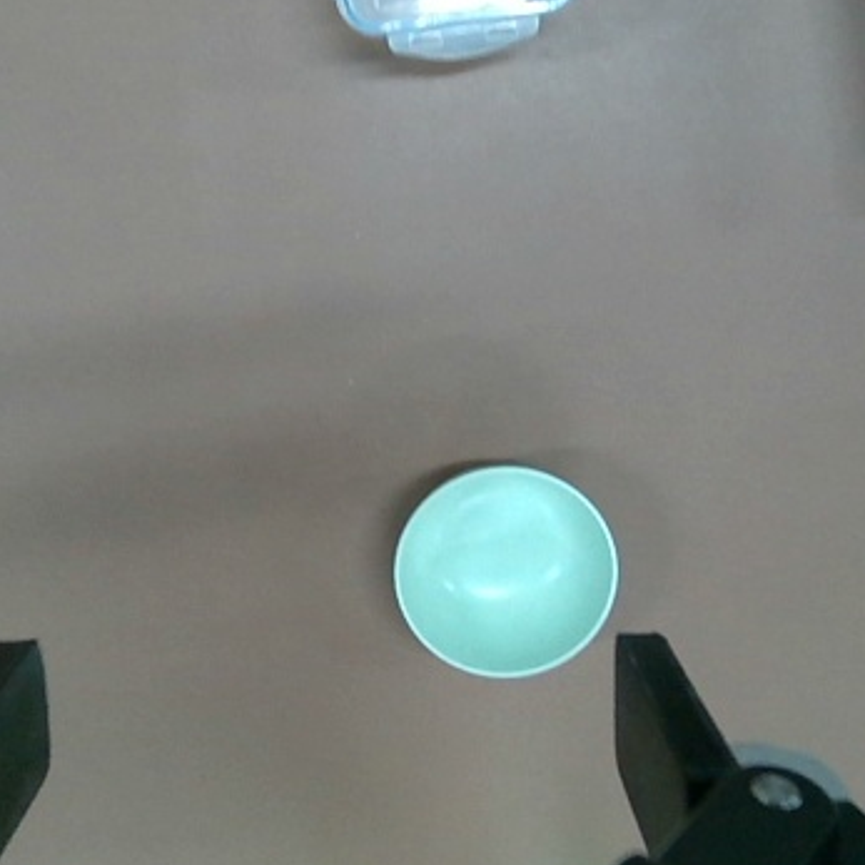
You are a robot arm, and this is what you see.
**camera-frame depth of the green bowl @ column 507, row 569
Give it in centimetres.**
Looks like 63.1 centimetres.

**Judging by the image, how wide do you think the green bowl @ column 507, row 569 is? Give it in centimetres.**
Around 14.0 centimetres, I'd say.

